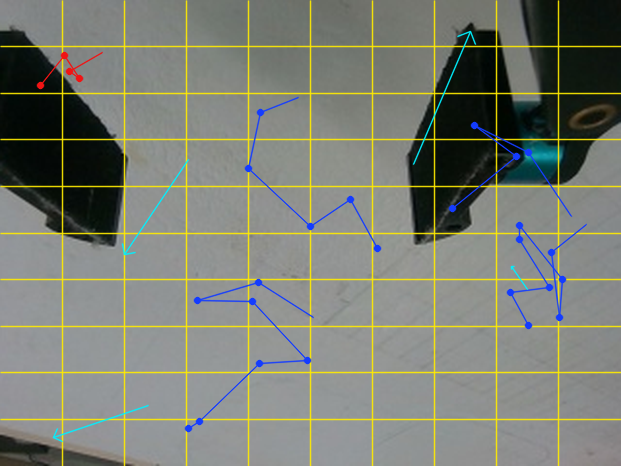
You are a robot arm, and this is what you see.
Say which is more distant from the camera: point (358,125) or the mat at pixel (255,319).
The mat at pixel (255,319).
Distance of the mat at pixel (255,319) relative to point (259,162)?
About 104 mm.
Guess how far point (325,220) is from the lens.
About 190 mm.
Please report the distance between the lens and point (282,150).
About 167 mm.
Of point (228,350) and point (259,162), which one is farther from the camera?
Point (228,350).
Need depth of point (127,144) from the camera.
About 166 mm.
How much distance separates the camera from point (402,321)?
About 238 mm.
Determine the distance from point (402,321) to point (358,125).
About 125 mm.
